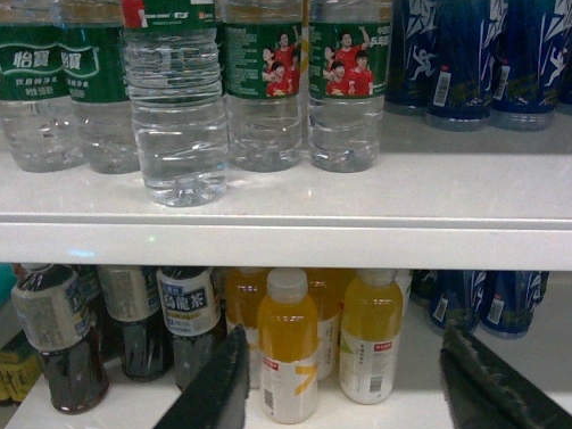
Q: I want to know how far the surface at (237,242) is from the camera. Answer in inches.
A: 12.4 inches
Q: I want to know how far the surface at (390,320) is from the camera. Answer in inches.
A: 18.6 inches
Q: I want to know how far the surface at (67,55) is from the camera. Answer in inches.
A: 13.7 inches
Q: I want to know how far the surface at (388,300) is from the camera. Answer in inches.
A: 18.4 inches
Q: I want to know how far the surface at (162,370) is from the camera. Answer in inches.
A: 22.3 inches
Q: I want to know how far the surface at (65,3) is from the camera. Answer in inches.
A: 13.3 inches
